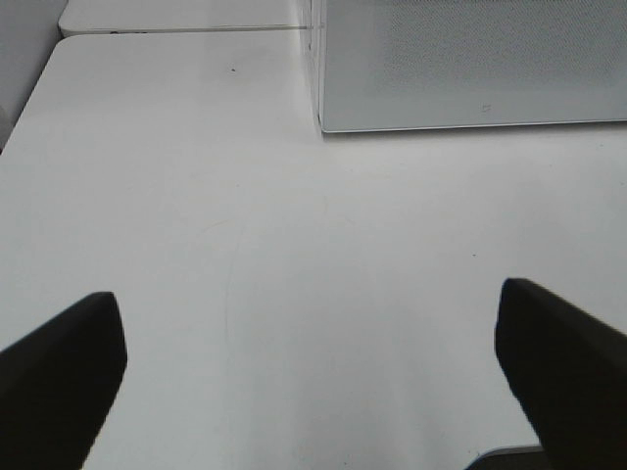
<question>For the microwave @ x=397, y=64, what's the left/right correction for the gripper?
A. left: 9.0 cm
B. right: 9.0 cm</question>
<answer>B.</answer>
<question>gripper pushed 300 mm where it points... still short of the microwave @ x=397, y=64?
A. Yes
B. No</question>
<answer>A.</answer>
